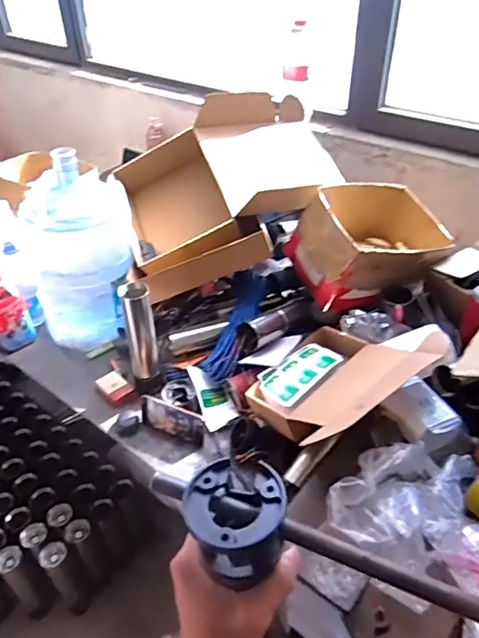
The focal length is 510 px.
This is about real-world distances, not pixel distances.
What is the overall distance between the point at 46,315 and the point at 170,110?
3.926 ft

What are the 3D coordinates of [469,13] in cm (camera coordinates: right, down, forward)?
(62.8, -83.3, 139.4)

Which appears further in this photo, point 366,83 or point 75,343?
point 366,83

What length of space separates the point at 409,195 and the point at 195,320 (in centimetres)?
65.9

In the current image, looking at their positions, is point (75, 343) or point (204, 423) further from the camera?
point (75, 343)

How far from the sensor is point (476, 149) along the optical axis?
154.0cm

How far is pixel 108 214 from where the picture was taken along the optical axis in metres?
1.319

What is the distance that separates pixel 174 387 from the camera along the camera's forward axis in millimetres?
1188

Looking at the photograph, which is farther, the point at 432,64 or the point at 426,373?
the point at 432,64

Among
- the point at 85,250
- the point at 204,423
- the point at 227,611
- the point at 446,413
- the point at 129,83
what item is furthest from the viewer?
the point at 129,83

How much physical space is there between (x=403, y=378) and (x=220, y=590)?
68.6 cm

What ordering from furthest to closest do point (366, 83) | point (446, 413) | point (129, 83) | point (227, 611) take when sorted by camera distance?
1. point (129, 83)
2. point (366, 83)
3. point (446, 413)
4. point (227, 611)

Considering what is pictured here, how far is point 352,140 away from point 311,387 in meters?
0.935

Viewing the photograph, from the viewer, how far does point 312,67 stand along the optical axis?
65.71 inches

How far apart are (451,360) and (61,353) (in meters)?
0.958

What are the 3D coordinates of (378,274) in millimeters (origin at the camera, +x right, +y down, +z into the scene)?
(316, -100, 1161)

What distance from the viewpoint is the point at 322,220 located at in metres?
1.200

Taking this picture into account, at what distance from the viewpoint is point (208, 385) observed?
1.220 m

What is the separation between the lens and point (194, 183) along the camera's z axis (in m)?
1.474

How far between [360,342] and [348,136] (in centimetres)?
84.9

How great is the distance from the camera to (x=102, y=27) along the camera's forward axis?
2.307 metres

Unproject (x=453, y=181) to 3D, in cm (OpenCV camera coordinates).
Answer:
(63.7, -40.9, 152.3)

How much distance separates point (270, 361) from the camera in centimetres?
120.2
